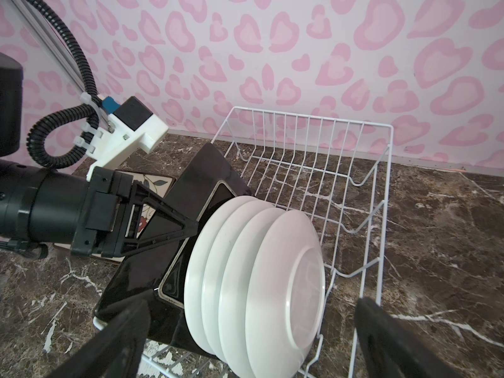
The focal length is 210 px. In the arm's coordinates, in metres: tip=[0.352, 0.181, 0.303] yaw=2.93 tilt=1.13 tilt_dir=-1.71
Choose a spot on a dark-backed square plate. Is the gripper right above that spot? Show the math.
Dark-backed square plate: pixel (205, 183)
Where the gripper would land: (272, 338)
Offset right in the picture ≈ -0.066 m
Offset up in the picture ≈ 0.145 m
Picture right, in the arm's axes = (cos(yaw), sin(yaw)) = (cos(2.93), sin(2.93)) = (-0.978, 0.210)
Picture up, in the arm's axes = (-sin(yaw), cos(yaw)) = (-0.210, -0.978)
Move = offset right * picture right + offset up * picture up = -0.066 * (-0.978, 0.210) + 0.145 * (-0.210, -0.978) = (0.034, -0.156) m
Target = tip + move = (0.352, 0.181) + (0.034, -0.156) = (0.386, 0.025) m
Distance to move = sqrt(0.034^2 + (-0.156)^2) = 0.160 m
Lined up (within 0.02 m)? 0.160 >= 0.02, so no
